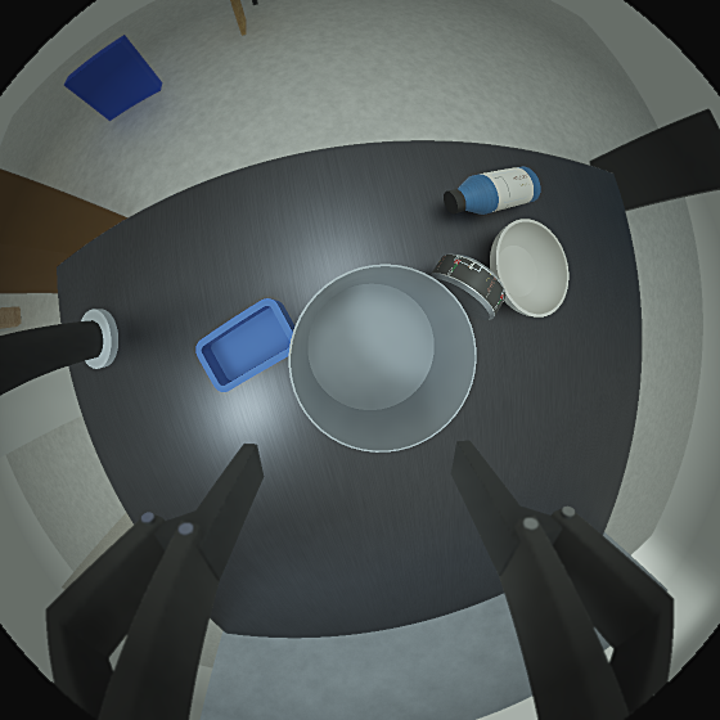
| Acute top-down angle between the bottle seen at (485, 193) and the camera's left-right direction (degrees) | 24 |
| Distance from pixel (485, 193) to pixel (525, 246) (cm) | 11 |
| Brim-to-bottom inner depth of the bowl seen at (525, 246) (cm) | 4 |
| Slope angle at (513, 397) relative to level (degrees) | 0 |
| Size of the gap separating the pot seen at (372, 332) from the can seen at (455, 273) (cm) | 2 |
